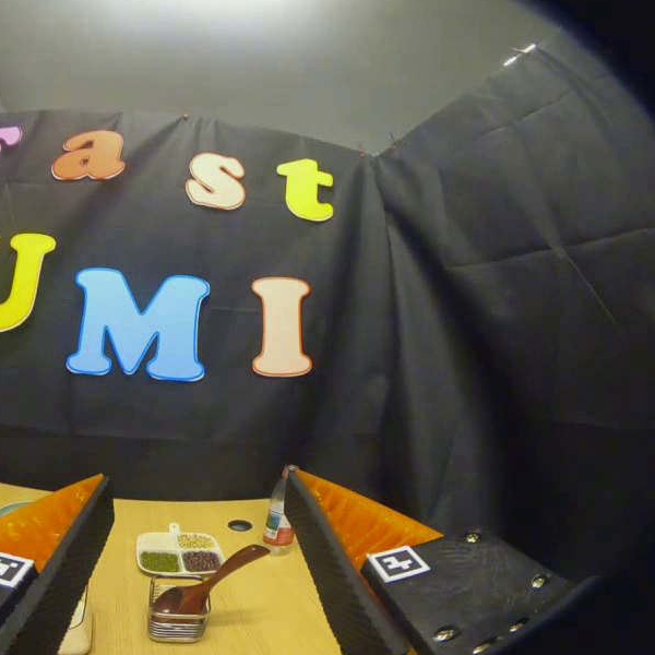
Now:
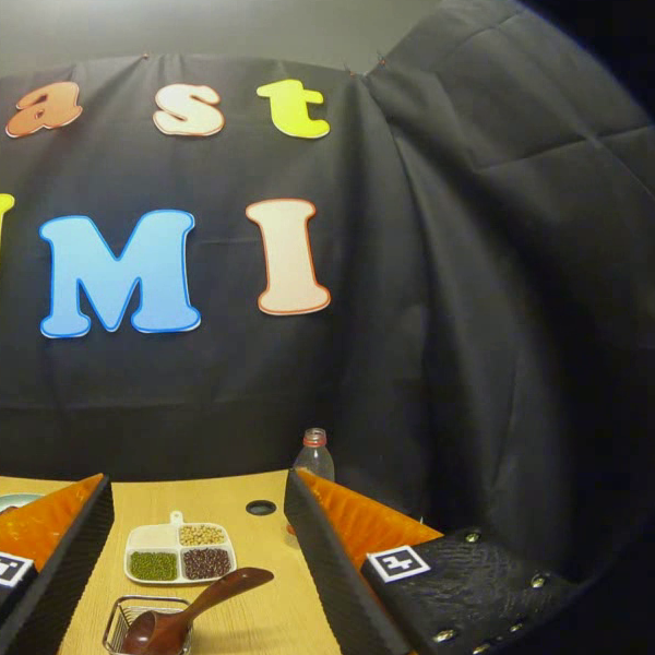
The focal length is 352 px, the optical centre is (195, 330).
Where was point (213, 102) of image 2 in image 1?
[238, 175]
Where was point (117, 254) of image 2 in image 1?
[141, 309]
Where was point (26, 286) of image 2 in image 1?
[57, 323]
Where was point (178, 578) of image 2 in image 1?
[181, 571]
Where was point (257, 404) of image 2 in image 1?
[240, 444]
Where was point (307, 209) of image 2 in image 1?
[303, 288]
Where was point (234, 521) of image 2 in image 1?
[220, 533]
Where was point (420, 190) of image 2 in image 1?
[401, 278]
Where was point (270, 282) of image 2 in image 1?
[264, 348]
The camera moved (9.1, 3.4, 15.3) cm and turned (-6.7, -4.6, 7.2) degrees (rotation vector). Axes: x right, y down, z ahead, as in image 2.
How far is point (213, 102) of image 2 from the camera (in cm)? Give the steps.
Match in image 1: (238, 175)
Lens distortion: too large to triangulate
Depth: about 76.8 cm
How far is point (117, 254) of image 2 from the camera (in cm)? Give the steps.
Match in image 1: (141, 309)
Lens distortion: too large to triangulate
Depth: about 73.7 cm
